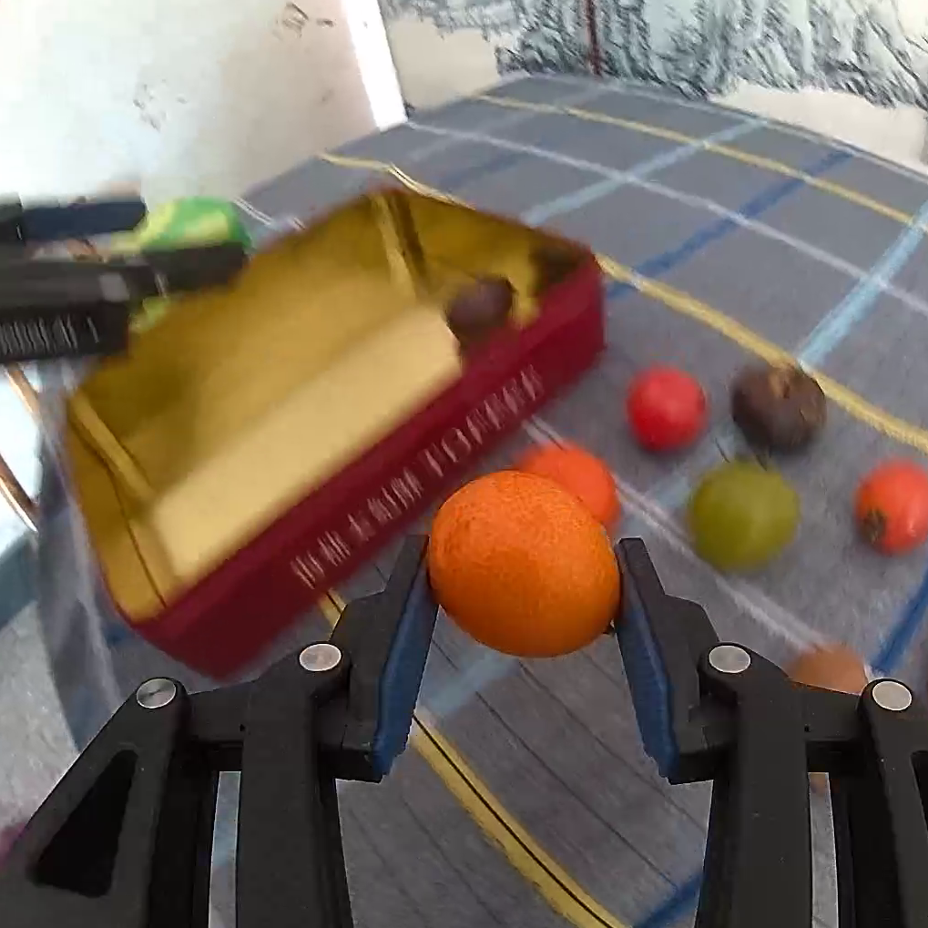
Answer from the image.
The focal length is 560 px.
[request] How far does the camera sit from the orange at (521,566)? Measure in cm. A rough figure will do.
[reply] Roughly 10 cm.
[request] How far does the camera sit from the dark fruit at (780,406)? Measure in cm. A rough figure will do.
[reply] Roughly 20 cm.
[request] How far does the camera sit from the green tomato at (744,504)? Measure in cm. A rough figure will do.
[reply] Roughly 17 cm.
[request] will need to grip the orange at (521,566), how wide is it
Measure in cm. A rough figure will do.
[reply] 4 cm
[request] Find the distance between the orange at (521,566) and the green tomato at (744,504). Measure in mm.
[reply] Around 97 mm.
